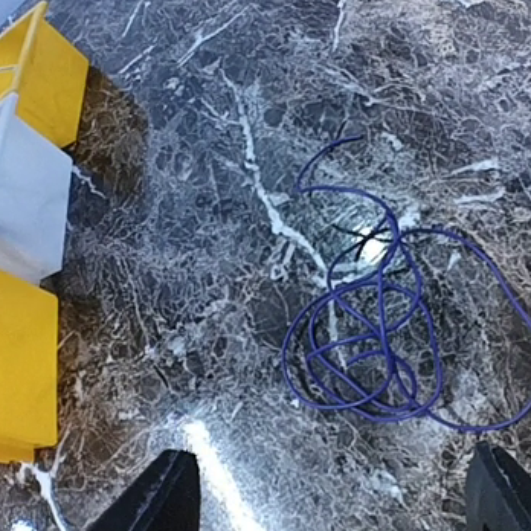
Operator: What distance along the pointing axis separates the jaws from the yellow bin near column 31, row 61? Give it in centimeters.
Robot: Roughly 30.6 cm.
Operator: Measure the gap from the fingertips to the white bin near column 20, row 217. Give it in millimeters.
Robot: roughly 296 mm
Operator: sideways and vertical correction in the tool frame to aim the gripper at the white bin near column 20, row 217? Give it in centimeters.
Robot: The gripper should go 20.5 cm left and 4.6 cm down.
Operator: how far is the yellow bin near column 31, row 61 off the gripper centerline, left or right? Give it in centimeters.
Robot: Maybe 23.6 cm left.
